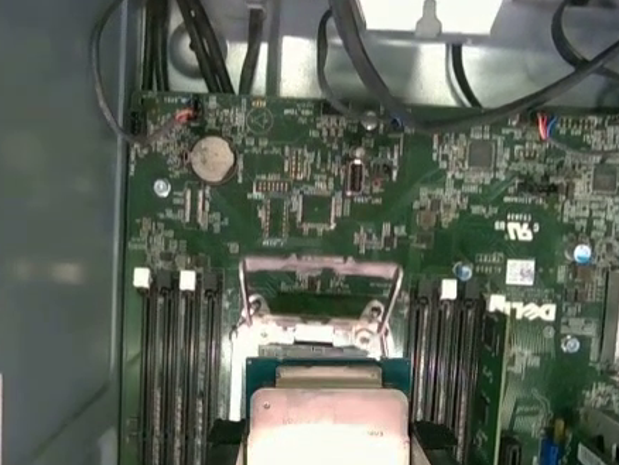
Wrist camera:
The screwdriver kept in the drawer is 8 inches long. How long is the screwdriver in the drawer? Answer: The screwdriver in the drawer is 8 inches long.
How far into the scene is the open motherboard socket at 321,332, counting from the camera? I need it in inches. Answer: 10.2 inches.
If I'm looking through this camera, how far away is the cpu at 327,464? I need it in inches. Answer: 5.6 inches.
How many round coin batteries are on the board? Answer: There is one coin battery on the board.
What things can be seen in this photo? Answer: Green circuit board, processor, memory slots, coin battery, cables, metal case
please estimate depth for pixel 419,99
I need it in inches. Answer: 10.7 inches.
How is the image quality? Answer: Slightly blurry, with bright glare on the metal
